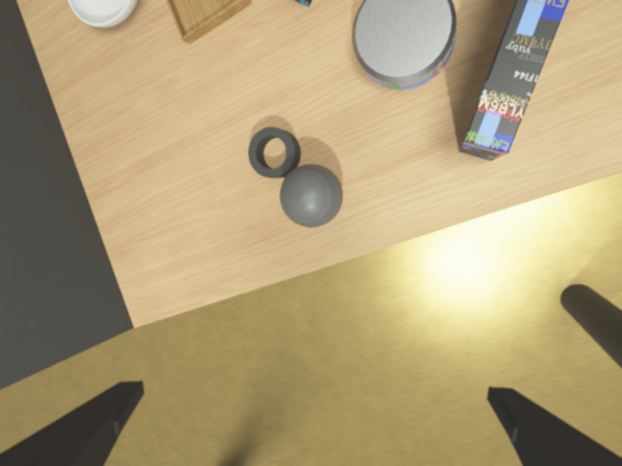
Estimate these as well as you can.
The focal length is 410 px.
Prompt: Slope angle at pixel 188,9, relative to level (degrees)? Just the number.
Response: 0

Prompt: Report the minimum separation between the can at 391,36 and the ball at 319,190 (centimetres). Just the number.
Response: 8.7

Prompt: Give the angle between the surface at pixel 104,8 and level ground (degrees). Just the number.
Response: 0

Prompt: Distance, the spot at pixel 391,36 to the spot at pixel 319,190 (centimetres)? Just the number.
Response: 14.0

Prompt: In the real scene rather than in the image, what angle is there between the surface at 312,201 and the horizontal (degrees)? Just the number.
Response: 21

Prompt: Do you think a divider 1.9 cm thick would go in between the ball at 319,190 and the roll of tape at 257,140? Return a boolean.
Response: false

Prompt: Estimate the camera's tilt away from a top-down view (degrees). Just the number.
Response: 19

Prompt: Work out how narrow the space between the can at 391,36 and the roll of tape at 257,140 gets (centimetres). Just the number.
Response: 9.0

